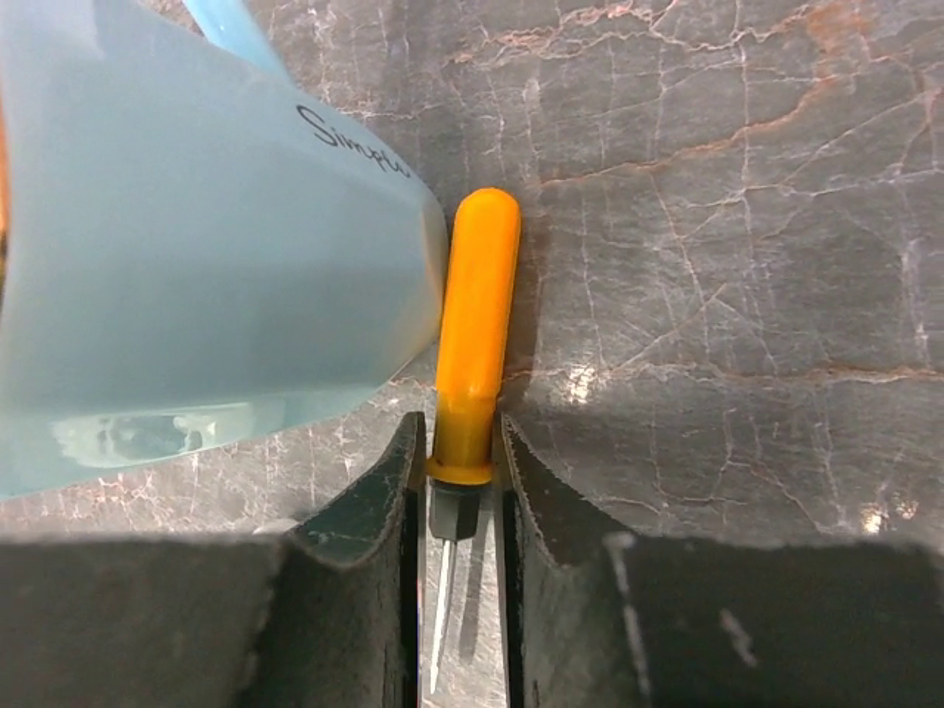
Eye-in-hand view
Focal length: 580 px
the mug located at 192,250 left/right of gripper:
left
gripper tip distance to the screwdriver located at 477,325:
27mm
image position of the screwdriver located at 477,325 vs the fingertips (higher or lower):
higher
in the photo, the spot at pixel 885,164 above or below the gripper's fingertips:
above
